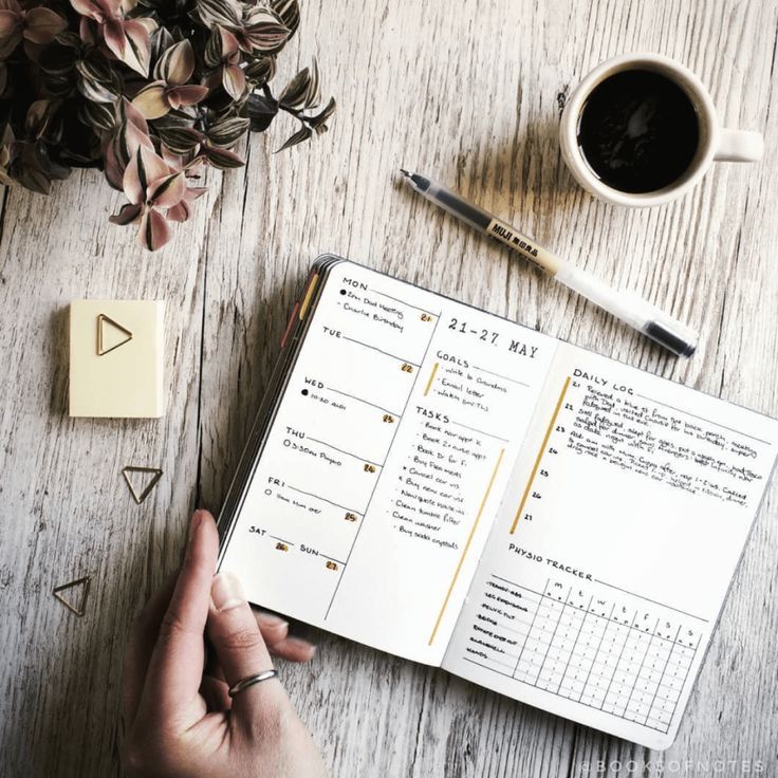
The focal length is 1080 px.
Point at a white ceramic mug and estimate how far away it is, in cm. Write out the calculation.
Position in the image: (707, 132)
Edge pixels: (561, 124), (762, 143)
Size in pixels = √((762 − 561)² + (143 − 124)²) = 202 px
Actual size ≈ 8.2 cm
Distance = focal length × actual size ÷ size in pixels = 1080 × 8.2 ÷ 202 = 43.8 cm
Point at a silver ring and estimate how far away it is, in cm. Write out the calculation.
Position in the image: (252, 681)
Edge pixels: (228, 692), (275, 671)
Size in pixels = √((275 − 228)² + (692 − 671)²) = 51 px
Actual size ≈ 2.1 cm
Distance = focal length × actual size ÷ size in pixels = 1080 × 2.1 ÷ 51 = 44.5 cm
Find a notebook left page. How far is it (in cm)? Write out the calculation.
Position in the image: (386, 462)
Edge pixels: (329, 630), (443, 300)
Size in pixels = √((443 − 329)² + (630 − 300)²) = 349 px
Actual size ≈ 14.9 cm
Distance = focal length × actual size ÷ size in pixels = 1080 × 14.9 ÷ 349 = 46.1 cm
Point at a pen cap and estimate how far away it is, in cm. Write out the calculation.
Position in the image: (664, 328)
Edge pixels: (625, 294), (693, 351)
Size in pixels = √((693 − 625)² + (351 − 294)²) = 89 px
Actual size ≈ 3.9 cm
Distance = focal length × actual size ÷ size in pixels = 1080 × 3.9 ÷ 89 = 47.3 cm
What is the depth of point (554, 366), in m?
0.46
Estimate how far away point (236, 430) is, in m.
0.48
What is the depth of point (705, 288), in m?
0.48
